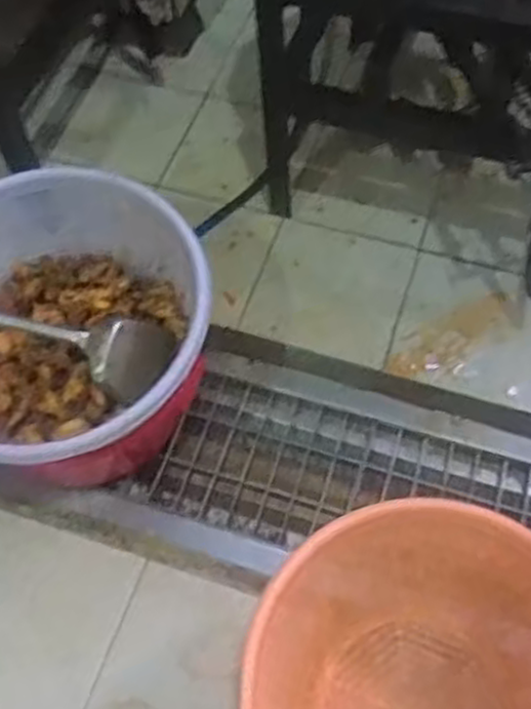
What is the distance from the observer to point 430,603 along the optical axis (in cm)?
135.7

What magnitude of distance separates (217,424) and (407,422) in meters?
0.368

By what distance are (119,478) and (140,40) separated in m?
1.148

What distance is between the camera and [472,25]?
5.002ft

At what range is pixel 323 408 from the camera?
1587 millimetres

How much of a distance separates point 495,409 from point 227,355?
1.780 ft

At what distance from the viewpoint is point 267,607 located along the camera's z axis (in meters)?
1.155

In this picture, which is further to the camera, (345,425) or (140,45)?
(140,45)

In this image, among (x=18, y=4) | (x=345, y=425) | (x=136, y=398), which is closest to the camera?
(x=136, y=398)

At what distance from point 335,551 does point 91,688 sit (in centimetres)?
45.9

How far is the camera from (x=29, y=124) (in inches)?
74.48

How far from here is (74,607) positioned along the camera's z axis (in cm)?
140.1

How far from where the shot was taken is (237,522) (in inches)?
58.84

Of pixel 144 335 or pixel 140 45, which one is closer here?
pixel 144 335

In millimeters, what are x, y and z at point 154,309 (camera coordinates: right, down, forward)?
(-197, -81, 1430)

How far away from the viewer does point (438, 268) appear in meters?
1.631

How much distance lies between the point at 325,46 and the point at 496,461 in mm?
963

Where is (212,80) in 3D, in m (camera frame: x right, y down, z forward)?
(-0.130, -0.679, 1.968)

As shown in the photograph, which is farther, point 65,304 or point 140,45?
point 140,45

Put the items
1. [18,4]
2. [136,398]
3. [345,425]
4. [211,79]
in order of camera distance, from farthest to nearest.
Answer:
[211,79], [18,4], [345,425], [136,398]

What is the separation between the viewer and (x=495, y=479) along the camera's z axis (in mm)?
1506

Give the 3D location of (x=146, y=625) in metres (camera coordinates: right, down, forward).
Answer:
(-0.199, 0.452, 1.371)

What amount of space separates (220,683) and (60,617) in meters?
0.303
